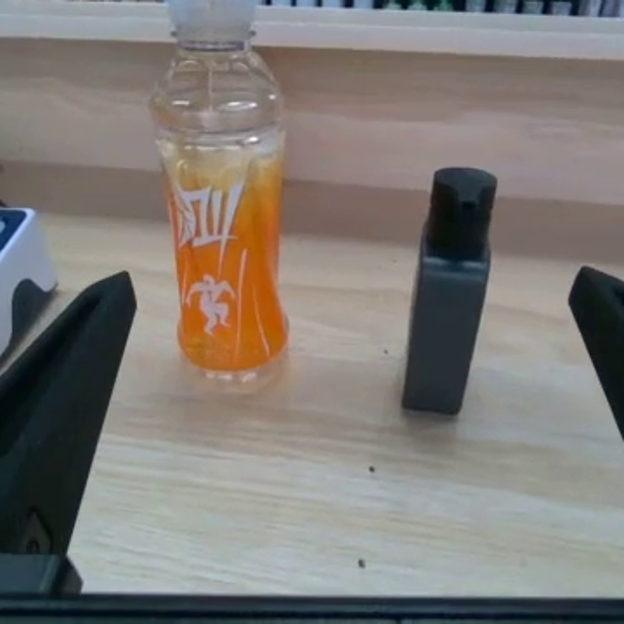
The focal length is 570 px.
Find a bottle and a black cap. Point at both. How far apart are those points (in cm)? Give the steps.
Bottle: at (215, 97), depth: about 25.0 cm
Black cap: at (461, 205), depth: about 24.8 cm
Offset across the image: about 11.8 cm
Depth offset = 25.0 - 24.8 = 0.2 cm
Straight-line distance = sqrt(offset across the image^2 + depth offset^2) = sqrt(11.8^2 + 0.2^2) = 11.8 cm
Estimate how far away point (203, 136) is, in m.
0.256
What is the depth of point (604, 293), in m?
0.117
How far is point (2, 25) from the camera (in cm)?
51.1
